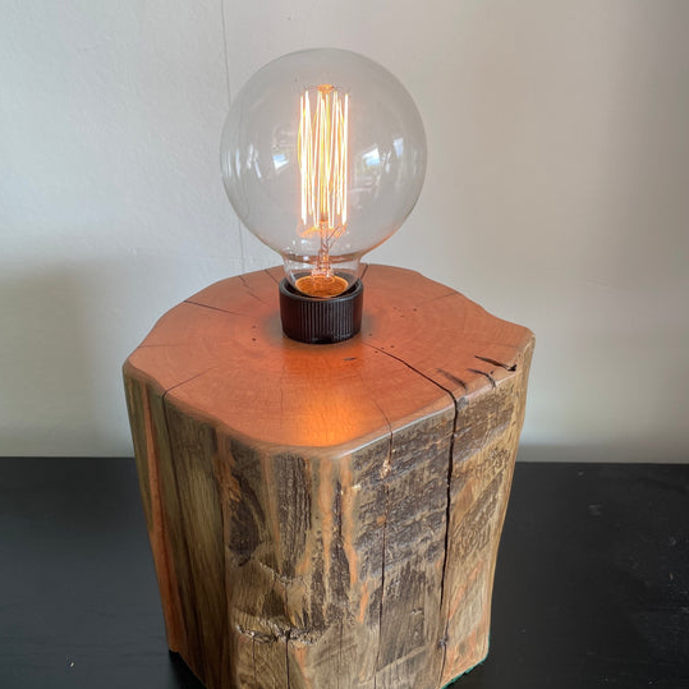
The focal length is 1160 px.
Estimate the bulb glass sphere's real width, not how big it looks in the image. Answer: approximately 9.4 cm
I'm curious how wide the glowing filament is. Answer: approximately 2.2 cm
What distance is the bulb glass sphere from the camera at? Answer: approximately 53.3 cm
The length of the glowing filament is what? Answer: approximately 8.4 cm
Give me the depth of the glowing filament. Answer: approximately 53.3 cm
